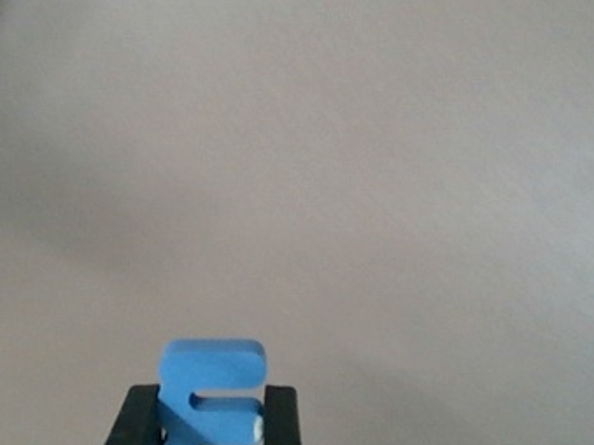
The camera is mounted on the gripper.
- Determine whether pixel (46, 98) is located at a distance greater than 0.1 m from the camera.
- yes
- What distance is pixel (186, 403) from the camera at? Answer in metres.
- I'd estimate 0.148 m.
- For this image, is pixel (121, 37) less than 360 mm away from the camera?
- yes
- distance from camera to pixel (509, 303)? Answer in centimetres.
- 27.0 cm from the camera.
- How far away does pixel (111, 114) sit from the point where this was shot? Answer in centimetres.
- The camera is 25.9 cm from pixel (111, 114).
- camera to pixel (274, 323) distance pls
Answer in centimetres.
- The depth is 27.3 cm.
